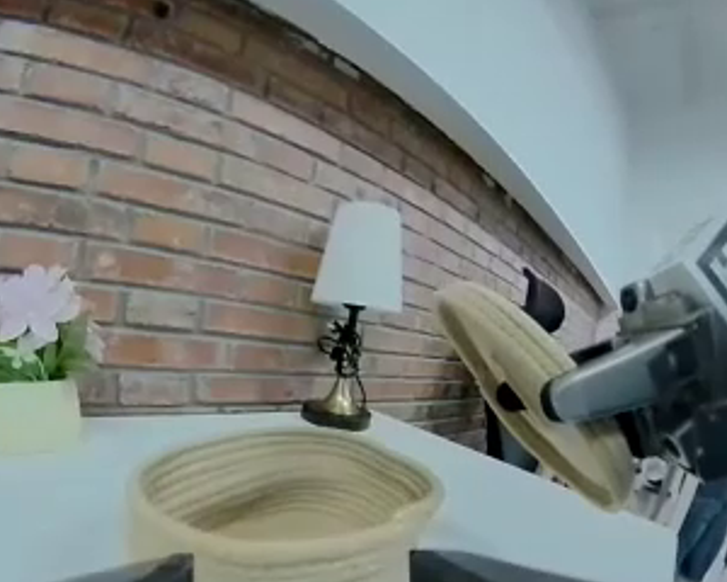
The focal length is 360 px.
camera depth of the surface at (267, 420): 57.9 cm.
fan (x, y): Not visible.
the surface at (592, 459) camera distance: 20.5 cm.
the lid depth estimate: 21.3 cm.
